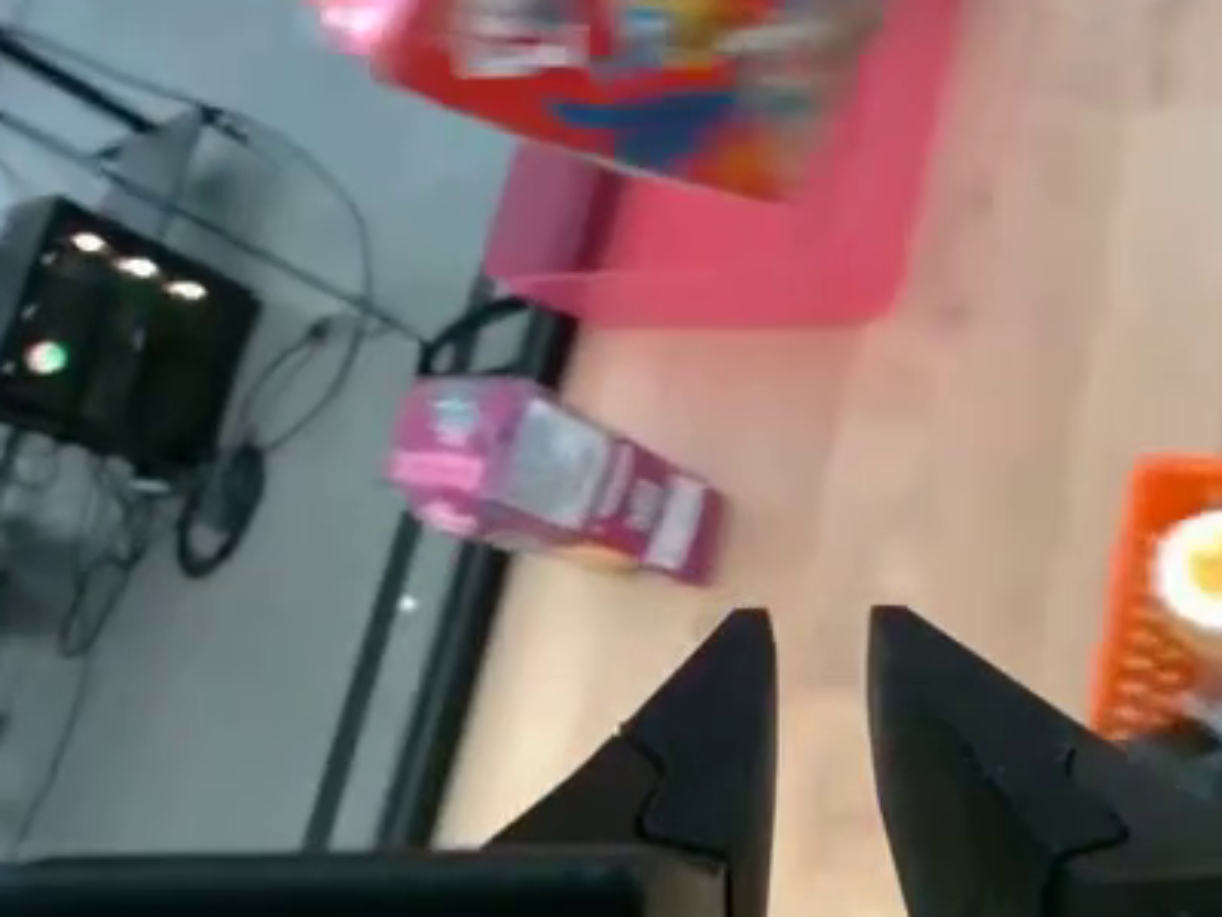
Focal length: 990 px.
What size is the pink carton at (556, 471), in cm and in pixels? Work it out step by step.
Physical span ~ 13.4 cm
Edges: (391, 435), (725, 509)
Span in the image = sqrt((725 - 391)**2 + (509 - 435)**2) = 342 px
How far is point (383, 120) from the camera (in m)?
2.355
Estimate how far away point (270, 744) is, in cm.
185.4
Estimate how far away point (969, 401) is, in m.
0.372
